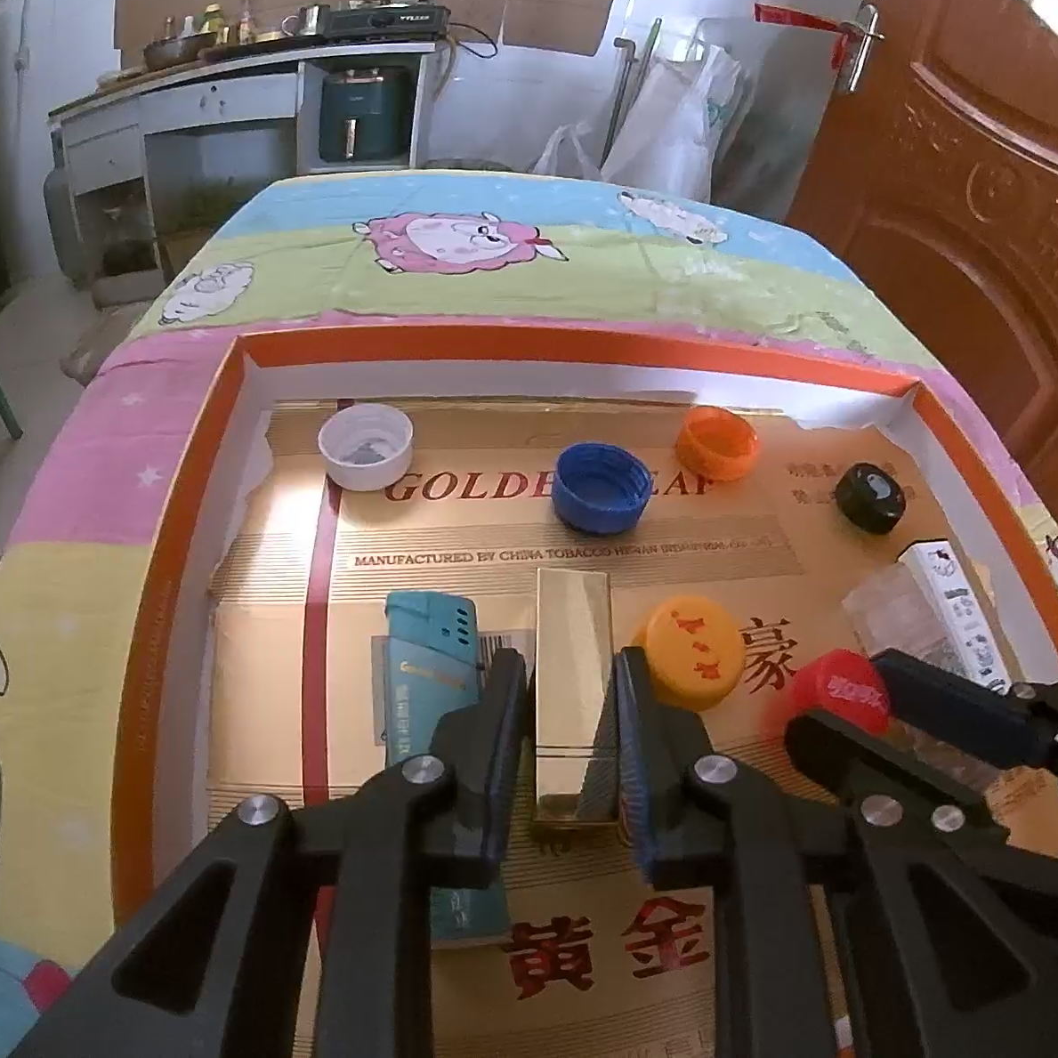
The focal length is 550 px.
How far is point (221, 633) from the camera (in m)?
0.12
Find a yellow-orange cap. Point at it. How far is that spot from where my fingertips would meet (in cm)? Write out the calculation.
Where the fingertips would meet: at (573, 665), depth ≈ 13.1 cm
Yellow-orange cap: at (691, 650), depth ≈ 13.1 cm
Ahead = object depth − fingertip depth = 13.1 − 13.1 = 0.0 cm
Right of the fingertips ≈ 2.9 cm
Down from the fingertips ≈ -0.3 cm
Straight-line distance = √(ahead² + right² + down²) = √(0.0² + 2.9² + (-0.3)²) = 2.9 cm
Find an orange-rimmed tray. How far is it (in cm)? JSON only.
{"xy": [162, 578], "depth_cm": 10.3}
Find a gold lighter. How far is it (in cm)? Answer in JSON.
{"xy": [571, 658], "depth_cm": 11.8}
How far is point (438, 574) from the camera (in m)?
0.15
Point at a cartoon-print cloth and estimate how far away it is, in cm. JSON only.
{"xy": [491, 258], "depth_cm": 28.8}
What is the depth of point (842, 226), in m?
0.72
